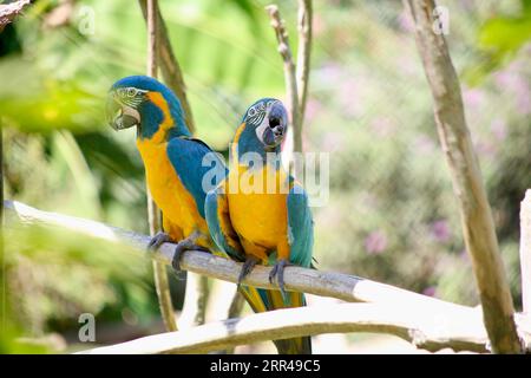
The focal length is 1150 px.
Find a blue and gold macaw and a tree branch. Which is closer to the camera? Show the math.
Blue and gold macaw: at (262, 212), depth ≈ 242.8 cm
Tree branch: at (313, 325), depth ≈ 198.9 cm
Compare the depths: 198.9 < 242.8
Answer: tree branch
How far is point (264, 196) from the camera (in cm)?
241.7
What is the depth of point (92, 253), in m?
1.23
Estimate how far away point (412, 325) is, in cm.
190.5
